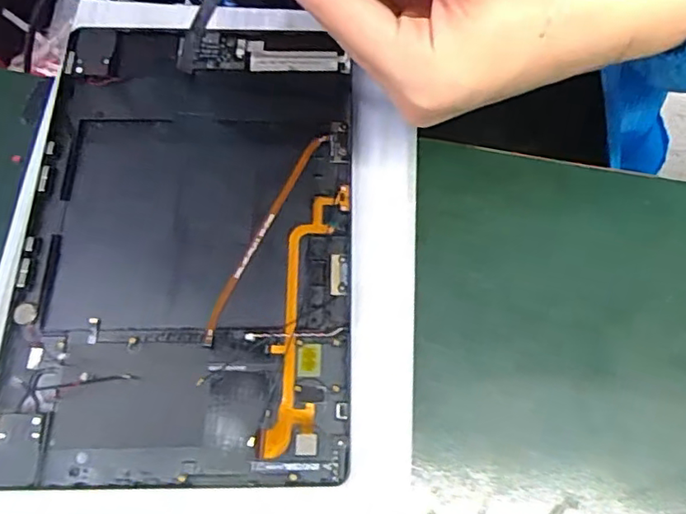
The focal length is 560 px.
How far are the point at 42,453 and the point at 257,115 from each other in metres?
0.190

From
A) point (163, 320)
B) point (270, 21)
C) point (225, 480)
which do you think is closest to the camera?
point (225, 480)

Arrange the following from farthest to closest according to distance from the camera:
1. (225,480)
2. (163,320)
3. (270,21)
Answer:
1. (270,21)
2. (163,320)
3. (225,480)

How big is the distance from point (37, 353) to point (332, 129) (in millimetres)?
176

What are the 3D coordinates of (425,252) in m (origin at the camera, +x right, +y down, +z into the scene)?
(0.040, -0.002, 0.273)

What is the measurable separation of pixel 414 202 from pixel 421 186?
0.011 meters

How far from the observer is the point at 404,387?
9.95 inches

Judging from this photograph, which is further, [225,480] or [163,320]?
[163,320]

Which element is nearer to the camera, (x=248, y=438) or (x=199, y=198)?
(x=248, y=438)

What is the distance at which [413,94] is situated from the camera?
20.2cm

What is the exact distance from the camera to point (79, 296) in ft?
0.891

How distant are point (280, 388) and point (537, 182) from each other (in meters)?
0.173

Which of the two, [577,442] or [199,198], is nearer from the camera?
[577,442]

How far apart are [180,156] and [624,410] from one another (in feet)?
0.823

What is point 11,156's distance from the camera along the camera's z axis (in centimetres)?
29.9

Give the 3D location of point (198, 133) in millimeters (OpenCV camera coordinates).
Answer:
(-77, -66, 304)

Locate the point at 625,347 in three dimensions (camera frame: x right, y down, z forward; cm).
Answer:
(13.3, 4.2, 25.6)

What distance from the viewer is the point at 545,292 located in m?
0.271

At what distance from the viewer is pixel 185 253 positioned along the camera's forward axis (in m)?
0.275

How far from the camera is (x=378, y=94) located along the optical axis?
305mm

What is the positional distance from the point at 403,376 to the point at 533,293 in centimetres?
7.8

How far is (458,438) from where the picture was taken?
0.248 metres

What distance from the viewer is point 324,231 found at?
27.9 cm
